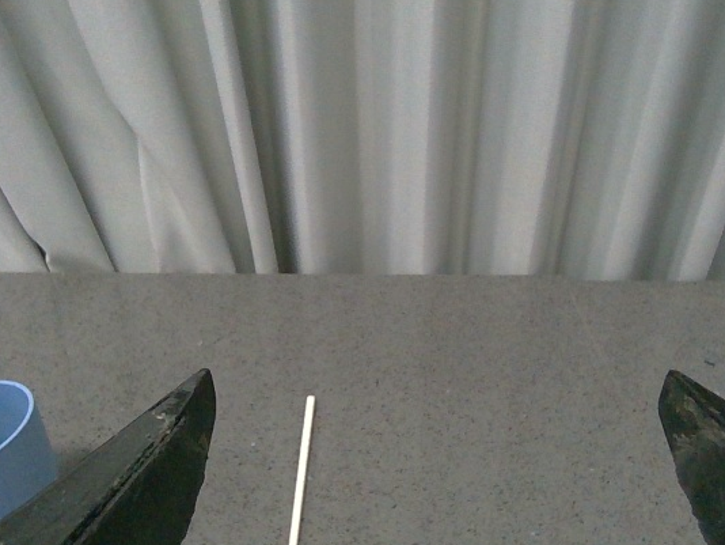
> distance camera pixel x=505, y=541
[cm]
37.2 centimeters
> Which is farther from the spot the photo was taken from, pixel x=629, y=458 or pixel x=503, y=371?
pixel x=503, y=371
> Estimate how far from the lens pixel x=655, y=133 is. [cm]
57.2 centimeters
